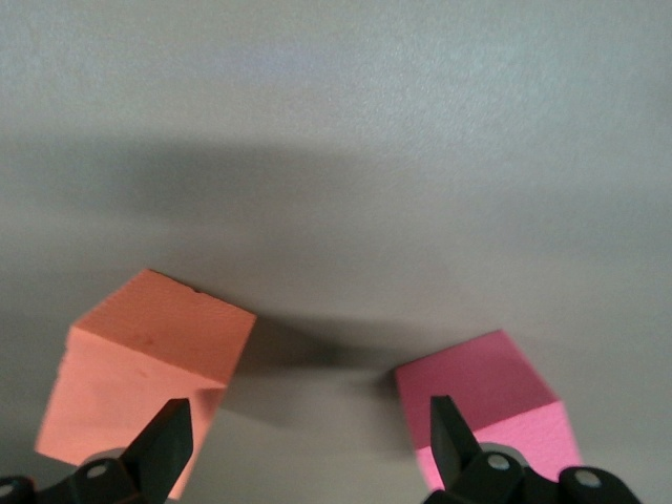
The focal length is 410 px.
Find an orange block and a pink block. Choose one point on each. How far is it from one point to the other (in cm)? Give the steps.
Orange block: pixel (160, 341), depth ≈ 15.6 cm
Pink block: pixel (509, 408), depth ≈ 16.0 cm
Gap in the image plane ≈ 14.0 cm
Depth gap = 16.0 - 15.6 = 0.4 cm
Straight-line distance = √(gap in the image plane² + depth gap²) = √(14.0² + 0.4²) = 14.0 cm
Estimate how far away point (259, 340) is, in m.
0.208
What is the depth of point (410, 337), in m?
0.207
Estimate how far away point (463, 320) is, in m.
0.205
